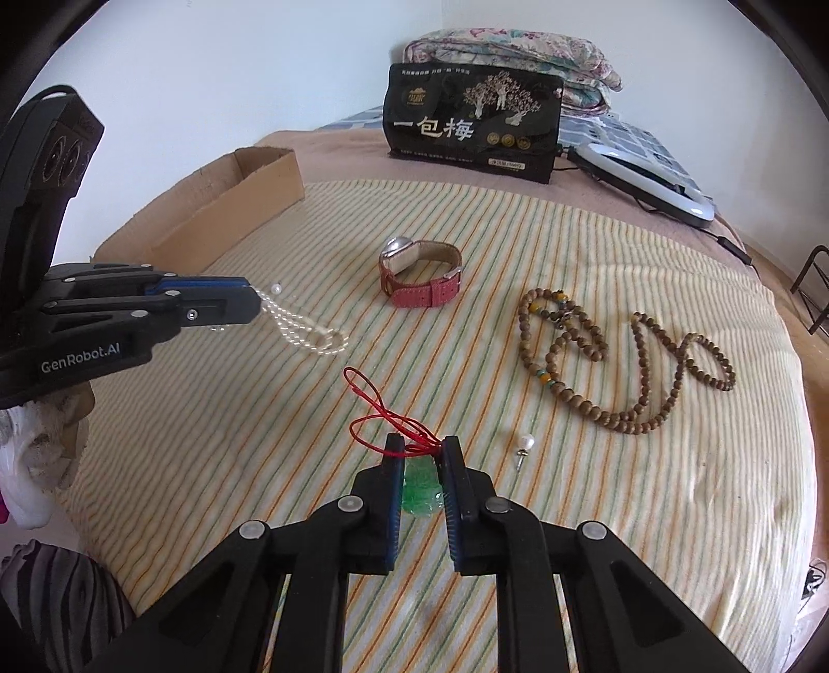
The red-strap watch is approximately 0.053 m in width.
The estimated distance from the red-strap watch at (401, 251) to the cardboard box at (202, 216) is 0.198 m.
